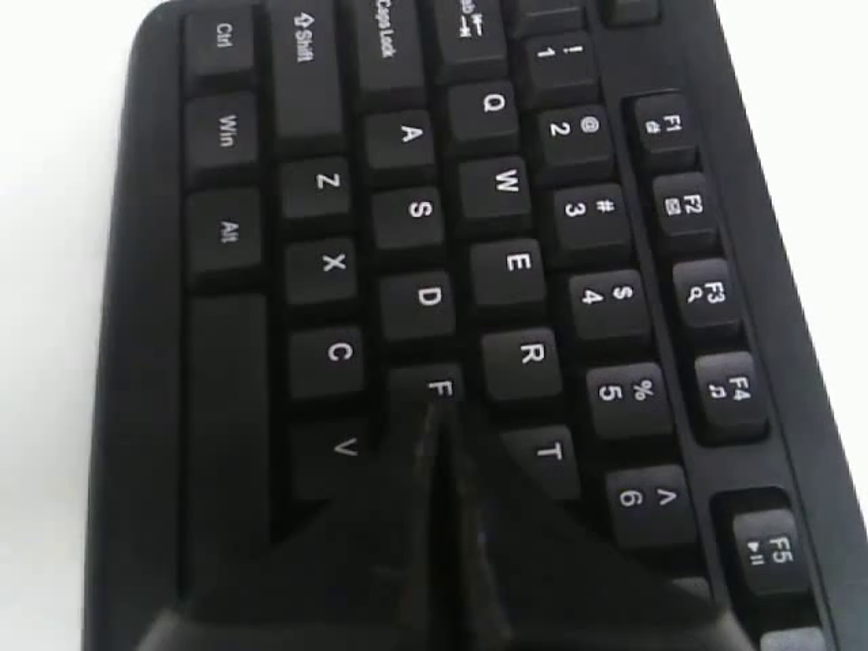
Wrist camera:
Input: Quick one: lateral offset from the jaws to the keyboard at (407, 204)? Roughly is fine. Say it as you would aloud.
Output: Left by seven millimetres.
Input: how far forward must the claw go to be level with the keyboard at (407, 204)
Roughly is fine. Say it as you would aloud.
Output: Thirty-nine millimetres.
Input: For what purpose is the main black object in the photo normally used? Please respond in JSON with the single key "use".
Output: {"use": "typing text and commands into a computer"}
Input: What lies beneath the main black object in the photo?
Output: A plain white surface
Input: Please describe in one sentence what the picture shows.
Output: The picture shows part of a black computer keyboard with white lettering on a white surface, with a dark, blurred gripper in the foreground.
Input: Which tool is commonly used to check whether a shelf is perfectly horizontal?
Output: A spirit level
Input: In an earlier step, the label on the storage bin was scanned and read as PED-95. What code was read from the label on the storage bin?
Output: PED-95
